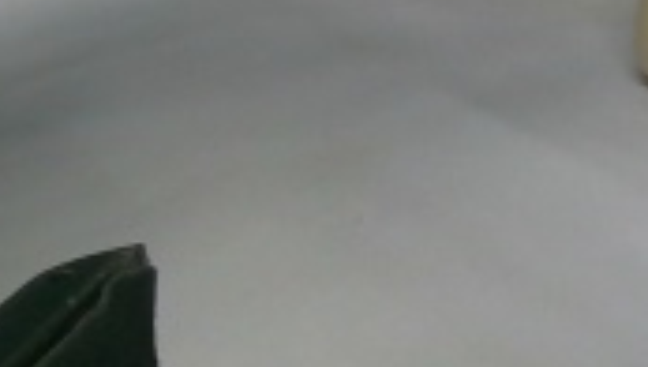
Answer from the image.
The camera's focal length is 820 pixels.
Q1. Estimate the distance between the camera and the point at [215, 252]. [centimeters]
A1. 25.9 cm

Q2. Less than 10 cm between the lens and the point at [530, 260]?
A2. no

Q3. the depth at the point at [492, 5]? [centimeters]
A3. 35.3 cm

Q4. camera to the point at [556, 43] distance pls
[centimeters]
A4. 32.1 cm

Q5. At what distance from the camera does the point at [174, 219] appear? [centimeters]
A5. 27.6 cm

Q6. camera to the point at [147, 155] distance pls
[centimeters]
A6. 30.8 cm

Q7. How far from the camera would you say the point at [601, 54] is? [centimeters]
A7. 30.9 cm

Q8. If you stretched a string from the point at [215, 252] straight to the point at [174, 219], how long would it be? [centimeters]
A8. 2.5 cm

